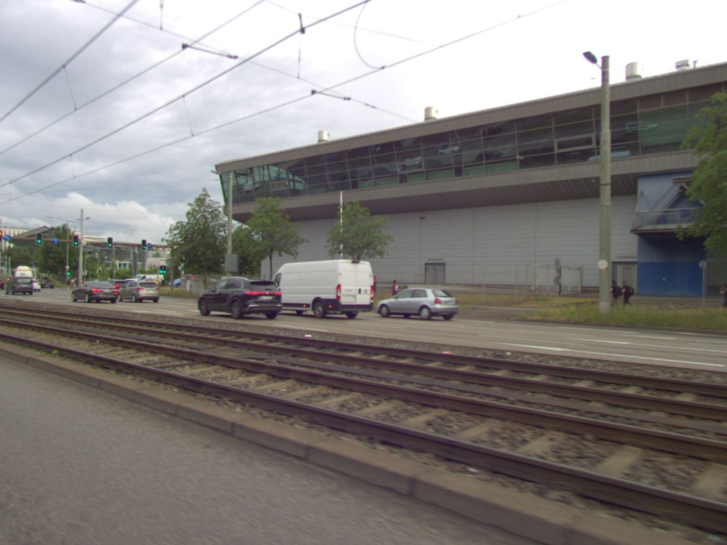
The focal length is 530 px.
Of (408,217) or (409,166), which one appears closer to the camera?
(409,166)

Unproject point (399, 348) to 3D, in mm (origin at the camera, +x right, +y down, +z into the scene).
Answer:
(783, 1610, 11716)

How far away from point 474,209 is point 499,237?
11.8ft

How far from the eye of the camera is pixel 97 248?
53622 millimetres

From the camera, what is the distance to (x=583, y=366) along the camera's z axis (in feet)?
29.8

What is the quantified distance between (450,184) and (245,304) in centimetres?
3279

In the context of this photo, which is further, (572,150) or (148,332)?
(572,150)

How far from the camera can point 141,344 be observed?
12.5 metres

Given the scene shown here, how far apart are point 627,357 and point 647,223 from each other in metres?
33.3

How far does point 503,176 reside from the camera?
4578 centimetres

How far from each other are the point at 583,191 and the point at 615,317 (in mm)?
23492

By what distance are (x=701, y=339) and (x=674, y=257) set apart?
970 inches

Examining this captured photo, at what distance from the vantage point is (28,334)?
1612cm

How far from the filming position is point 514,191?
1816 inches

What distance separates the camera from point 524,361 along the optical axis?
956 cm

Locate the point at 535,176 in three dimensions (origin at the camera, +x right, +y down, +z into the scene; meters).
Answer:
(14.07, -7.66, 44.21)

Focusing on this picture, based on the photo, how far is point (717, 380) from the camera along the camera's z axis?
25.6ft

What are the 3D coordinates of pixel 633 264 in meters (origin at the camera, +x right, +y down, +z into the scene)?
(21.55, -0.66, 43.69)

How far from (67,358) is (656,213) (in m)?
40.4

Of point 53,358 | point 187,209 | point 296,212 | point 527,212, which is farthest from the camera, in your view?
point 296,212

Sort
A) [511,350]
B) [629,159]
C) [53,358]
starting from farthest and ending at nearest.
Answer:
1. [629,159]
2. [511,350]
3. [53,358]

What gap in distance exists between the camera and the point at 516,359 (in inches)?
392

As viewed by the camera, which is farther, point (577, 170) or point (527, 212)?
point (527, 212)
